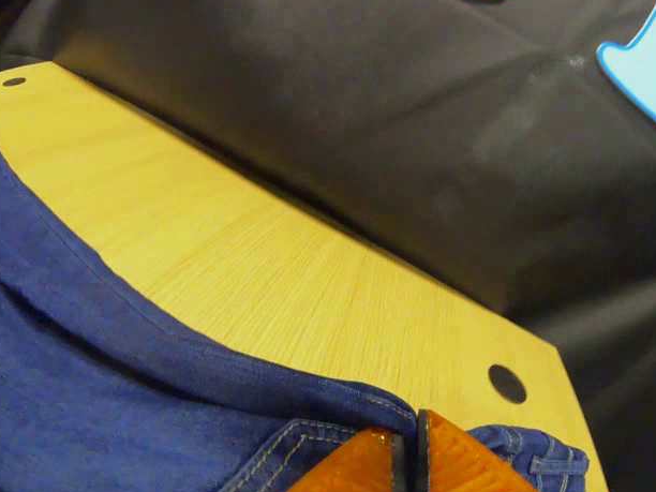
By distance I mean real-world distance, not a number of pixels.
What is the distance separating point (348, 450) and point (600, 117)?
39.7 centimetres

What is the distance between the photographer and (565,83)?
250mm

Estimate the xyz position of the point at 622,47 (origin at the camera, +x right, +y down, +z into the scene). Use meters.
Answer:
(0.293, -0.264, 0.206)

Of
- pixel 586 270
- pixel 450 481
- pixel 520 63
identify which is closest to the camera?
pixel 450 481

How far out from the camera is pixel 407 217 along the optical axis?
387 mm

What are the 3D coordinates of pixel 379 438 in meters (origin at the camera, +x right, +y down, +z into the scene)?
(0.015, 0.080, 0.106)

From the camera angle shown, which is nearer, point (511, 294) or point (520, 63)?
point (520, 63)

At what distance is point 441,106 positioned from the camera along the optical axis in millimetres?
306

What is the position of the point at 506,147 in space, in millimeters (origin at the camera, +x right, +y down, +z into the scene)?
(179, -121, 308)

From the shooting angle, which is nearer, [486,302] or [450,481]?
[450,481]

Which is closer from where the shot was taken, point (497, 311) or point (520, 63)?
point (520, 63)

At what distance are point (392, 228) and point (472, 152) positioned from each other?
138mm

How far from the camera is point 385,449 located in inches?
3.87

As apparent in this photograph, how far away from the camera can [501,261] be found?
38.6 cm

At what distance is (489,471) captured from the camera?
7.4cm

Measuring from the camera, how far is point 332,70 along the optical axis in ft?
1.032

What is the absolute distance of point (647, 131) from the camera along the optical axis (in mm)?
236

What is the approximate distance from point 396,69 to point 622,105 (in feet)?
0.824

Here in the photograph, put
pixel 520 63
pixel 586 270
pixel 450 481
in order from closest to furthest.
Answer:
pixel 450 481 → pixel 520 63 → pixel 586 270

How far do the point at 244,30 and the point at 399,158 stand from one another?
0.838ft

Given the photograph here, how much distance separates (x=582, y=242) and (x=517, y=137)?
181 mm

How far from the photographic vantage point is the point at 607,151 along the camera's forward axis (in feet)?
0.879

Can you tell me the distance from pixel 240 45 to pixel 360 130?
190mm
